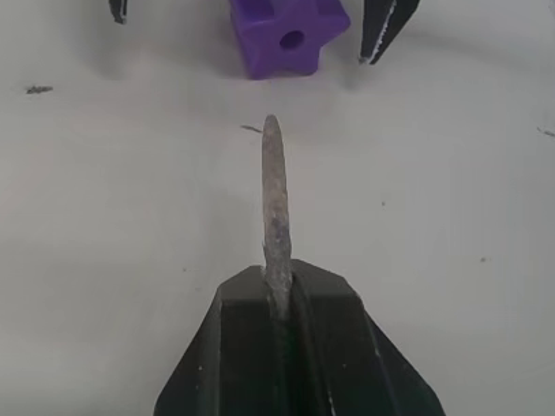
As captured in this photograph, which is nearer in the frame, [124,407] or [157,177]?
[124,407]

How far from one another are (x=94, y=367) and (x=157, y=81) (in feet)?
0.28

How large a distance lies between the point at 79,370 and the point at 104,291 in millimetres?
18

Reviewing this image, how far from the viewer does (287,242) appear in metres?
0.10

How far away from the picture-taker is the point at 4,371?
0.10 metres

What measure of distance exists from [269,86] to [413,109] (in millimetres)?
45

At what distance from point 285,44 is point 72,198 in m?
0.07

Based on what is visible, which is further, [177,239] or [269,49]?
[269,49]

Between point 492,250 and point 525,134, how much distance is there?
1.87 inches

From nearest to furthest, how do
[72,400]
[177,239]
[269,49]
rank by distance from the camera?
[72,400] → [177,239] → [269,49]

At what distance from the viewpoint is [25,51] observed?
5.94 inches

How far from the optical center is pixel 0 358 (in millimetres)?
106

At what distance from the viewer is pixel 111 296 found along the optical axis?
0.389ft

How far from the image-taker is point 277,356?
0.07 m

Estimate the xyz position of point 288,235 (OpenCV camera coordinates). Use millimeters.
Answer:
(2, 5, 99)

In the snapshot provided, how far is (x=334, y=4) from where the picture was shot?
0.511 ft

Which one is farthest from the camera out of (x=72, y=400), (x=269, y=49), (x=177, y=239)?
(x=269, y=49)

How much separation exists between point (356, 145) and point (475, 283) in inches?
1.94

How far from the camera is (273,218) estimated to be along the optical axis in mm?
101

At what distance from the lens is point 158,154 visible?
14.1cm

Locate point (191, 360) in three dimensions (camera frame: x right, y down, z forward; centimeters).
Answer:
(-1.2, 2.0, 7.1)

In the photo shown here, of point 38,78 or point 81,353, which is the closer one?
point 81,353

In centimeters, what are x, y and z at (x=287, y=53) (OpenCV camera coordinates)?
(0.2, -4.5, 15.9)
